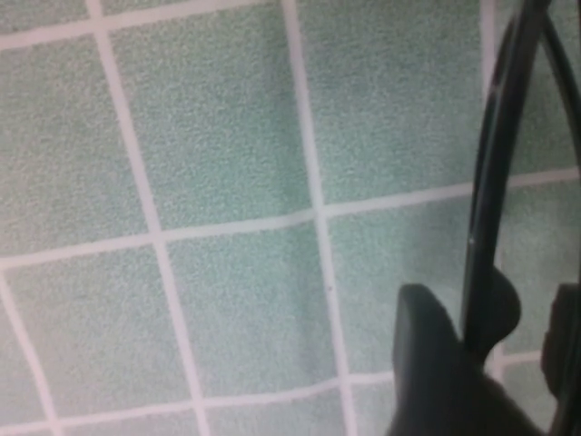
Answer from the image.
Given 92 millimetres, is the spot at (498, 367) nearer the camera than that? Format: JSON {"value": false}
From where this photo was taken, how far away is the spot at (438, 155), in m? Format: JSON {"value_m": 0.125}
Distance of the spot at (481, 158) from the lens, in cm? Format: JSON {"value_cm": 12.5}
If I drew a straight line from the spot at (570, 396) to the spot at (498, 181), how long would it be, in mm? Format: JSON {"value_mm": 47}
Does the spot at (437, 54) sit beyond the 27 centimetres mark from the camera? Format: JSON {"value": false}
